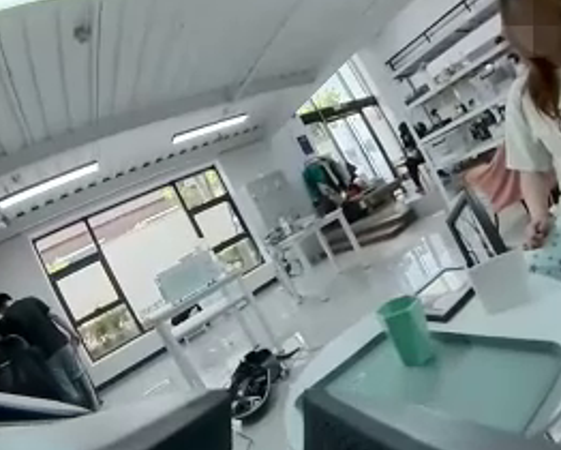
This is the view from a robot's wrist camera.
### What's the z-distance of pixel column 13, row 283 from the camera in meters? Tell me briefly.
3.72m, roughly.

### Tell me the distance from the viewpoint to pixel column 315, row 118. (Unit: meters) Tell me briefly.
Close to 4.97m.

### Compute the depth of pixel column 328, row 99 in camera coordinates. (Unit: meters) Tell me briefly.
Somewhere near 5.06m.

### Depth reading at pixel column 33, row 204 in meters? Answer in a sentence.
The depth is 3.90m.

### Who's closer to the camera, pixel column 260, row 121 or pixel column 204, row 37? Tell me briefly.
Pixel column 204, row 37, it seems.

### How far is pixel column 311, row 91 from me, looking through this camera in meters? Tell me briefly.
About 4.77m.

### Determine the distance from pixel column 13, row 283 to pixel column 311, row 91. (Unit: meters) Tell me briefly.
Straight line: 5.25m.

